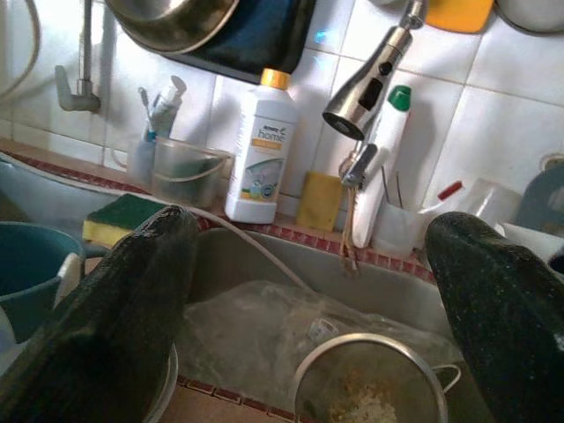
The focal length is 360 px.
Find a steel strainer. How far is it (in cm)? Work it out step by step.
Position in the image: (370, 387)
Edge pixels: (294, 377), (436, 377)
Apparent size = 436 - 294 = 142 px
True size ≈ 16.2 cm
Depth = focal length * true size / apparent size = 360 * 16.2 / 142 = 41.1 cm
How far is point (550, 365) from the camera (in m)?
0.059
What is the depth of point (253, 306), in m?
0.494
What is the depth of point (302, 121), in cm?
58.2
